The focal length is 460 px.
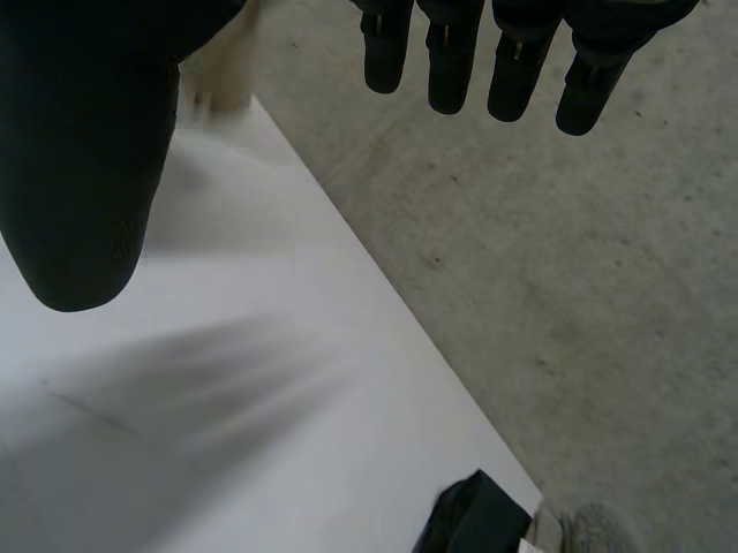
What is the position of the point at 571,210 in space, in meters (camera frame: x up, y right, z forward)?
(0.082, 0.270, 0.593)

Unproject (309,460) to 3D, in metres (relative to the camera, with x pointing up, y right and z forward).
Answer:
(-0.124, -0.037, 0.299)

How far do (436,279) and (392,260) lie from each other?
7.2 centimetres

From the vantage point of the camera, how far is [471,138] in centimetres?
63.7

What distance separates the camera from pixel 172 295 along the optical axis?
298 millimetres

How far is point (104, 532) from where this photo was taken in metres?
0.182

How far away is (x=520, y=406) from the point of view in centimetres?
62.9

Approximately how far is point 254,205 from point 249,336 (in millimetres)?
194

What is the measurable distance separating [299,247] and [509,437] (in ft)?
1.314

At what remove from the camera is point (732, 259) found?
1.742ft

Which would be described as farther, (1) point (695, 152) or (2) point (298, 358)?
(1) point (695, 152)

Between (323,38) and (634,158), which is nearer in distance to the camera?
(634,158)

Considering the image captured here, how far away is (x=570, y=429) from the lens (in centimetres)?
60.7

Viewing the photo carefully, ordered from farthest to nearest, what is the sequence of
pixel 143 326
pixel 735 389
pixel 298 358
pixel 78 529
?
1. pixel 735 389
2. pixel 298 358
3. pixel 143 326
4. pixel 78 529

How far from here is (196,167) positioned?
437 millimetres

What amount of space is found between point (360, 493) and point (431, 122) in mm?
513

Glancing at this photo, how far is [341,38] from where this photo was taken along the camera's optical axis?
2.301ft

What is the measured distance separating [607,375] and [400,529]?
1.286ft

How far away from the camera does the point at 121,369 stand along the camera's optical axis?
0.234 metres

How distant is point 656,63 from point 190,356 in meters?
0.619

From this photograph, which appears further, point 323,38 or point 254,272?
point 323,38

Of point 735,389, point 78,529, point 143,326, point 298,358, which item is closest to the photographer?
point 78,529

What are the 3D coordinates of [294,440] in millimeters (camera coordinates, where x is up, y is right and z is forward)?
(-111, -47, 301)
